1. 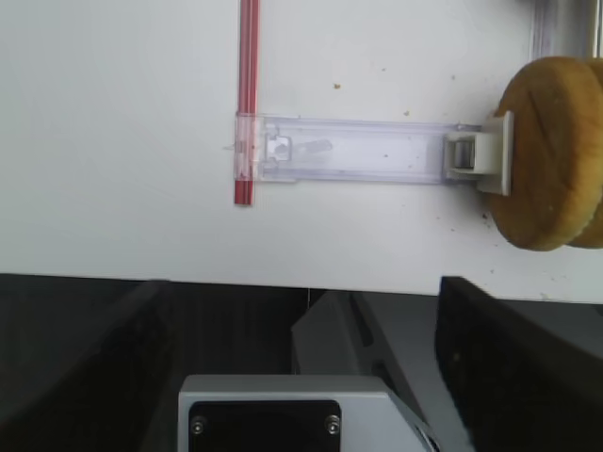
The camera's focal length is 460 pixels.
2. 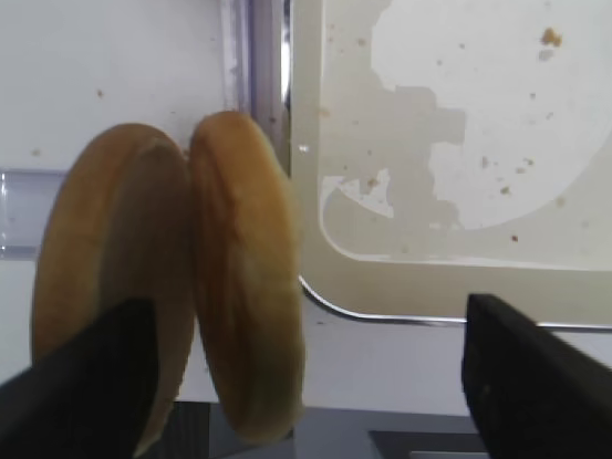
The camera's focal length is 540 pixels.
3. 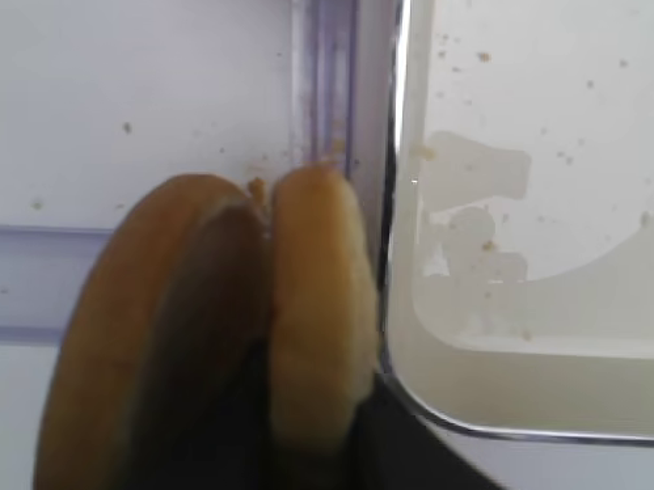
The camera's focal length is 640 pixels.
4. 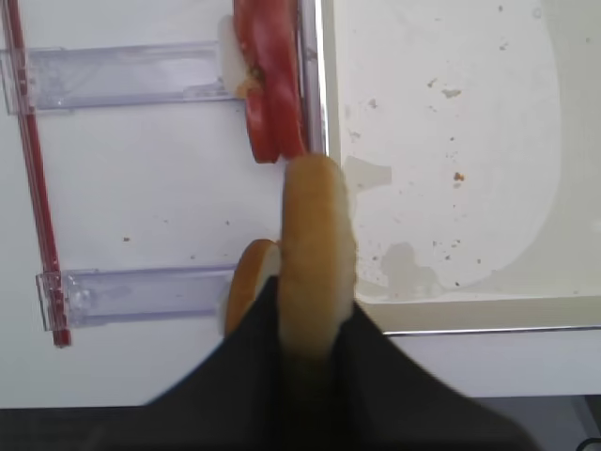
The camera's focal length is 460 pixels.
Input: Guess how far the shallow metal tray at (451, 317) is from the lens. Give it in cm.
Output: 28.8 cm
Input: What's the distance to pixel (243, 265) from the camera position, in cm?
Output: 22.9 cm
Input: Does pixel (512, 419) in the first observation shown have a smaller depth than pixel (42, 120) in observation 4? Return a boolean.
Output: true
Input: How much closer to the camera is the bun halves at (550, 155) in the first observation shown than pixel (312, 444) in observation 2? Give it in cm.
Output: 26.1 cm
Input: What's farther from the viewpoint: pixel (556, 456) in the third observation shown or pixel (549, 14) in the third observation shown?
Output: pixel (556, 456) in the third observation shown
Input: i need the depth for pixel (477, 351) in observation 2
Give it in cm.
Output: 11.2 cm
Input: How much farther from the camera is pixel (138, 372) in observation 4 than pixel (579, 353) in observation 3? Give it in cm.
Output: 13.8 cm
